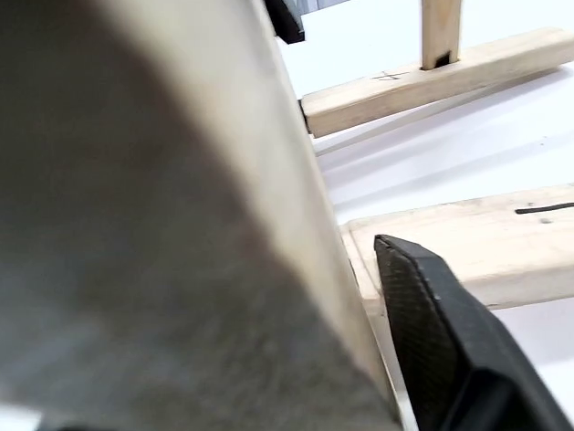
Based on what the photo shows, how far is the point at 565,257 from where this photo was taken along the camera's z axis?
83mm

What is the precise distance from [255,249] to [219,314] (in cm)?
1.7

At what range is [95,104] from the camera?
5.5cm

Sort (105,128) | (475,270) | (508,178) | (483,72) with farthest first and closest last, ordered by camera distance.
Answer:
(483,72) > (508,178) > (475,270) > (105,128)

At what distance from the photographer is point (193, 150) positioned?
6.5cm

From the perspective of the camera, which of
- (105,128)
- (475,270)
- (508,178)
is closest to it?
(105,128)

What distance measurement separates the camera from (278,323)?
65 mm

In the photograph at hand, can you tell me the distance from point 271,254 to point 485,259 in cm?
7.1

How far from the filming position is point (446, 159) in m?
0.17

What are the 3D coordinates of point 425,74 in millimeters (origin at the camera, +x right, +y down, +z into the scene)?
(97, -98, 196)

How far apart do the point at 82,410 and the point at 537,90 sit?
11.00 inches

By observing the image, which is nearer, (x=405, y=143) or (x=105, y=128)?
(x=105, y=128)

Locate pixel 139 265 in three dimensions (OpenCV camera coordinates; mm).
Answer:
(-32, 11, 62)

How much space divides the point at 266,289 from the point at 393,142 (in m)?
0.17

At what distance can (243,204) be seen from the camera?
0.07 m

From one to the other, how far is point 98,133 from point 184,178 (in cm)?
1.7

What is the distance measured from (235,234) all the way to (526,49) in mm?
239

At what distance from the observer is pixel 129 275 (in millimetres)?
62

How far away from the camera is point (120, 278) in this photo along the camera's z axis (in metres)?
0.06

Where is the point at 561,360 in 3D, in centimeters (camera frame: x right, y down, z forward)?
(8.7, 4.6, 8.0)

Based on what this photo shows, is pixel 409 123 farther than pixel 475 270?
Yes

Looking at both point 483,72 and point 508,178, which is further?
point 483,72

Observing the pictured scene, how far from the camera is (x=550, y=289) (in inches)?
3.39
